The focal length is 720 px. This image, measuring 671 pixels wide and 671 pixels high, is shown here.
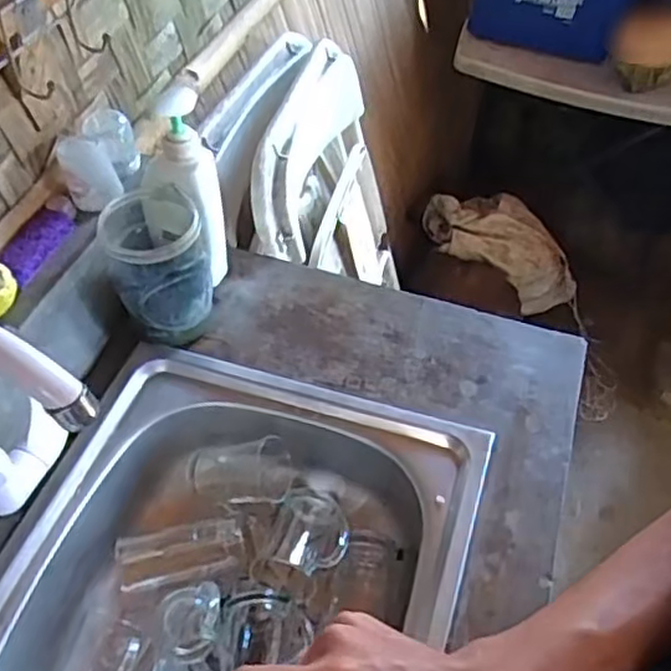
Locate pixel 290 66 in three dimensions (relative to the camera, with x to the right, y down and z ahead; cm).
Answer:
(-6.7, -40.8, 108.0)

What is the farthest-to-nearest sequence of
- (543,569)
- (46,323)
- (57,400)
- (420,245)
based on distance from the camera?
(420,245) > (46,323) > (543,569) > (57,400)

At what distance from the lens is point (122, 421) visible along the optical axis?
2.526ft

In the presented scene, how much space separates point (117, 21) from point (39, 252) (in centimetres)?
31.9

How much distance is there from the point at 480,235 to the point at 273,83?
87.8 centimetres

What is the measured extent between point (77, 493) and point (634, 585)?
53.3 centimetres

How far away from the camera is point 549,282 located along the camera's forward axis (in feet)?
6.07

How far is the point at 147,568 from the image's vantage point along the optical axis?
0.79 meters

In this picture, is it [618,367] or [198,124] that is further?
[618,367]

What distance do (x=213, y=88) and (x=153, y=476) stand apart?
553mm

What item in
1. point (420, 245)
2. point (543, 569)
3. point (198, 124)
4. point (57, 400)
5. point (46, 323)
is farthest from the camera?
point (420, 245)

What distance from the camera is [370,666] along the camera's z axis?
34.9 centimetres

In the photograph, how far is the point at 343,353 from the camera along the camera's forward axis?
82.1cm

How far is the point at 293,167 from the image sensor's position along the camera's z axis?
1223mm

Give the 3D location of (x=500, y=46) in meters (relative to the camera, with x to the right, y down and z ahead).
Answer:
(0.395, -0.691, 1.655)

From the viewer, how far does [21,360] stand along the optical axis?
1.326ft

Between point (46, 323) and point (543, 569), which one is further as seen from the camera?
point (46, 323)

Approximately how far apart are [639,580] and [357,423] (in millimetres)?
390

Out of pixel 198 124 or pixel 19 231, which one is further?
pixel 198 124

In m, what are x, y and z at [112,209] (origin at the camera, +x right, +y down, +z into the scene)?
(-0.226, -0.130, 0.755)

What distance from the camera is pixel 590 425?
1727mm

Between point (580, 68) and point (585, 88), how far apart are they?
5.32 inches

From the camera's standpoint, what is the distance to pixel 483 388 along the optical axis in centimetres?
78.2
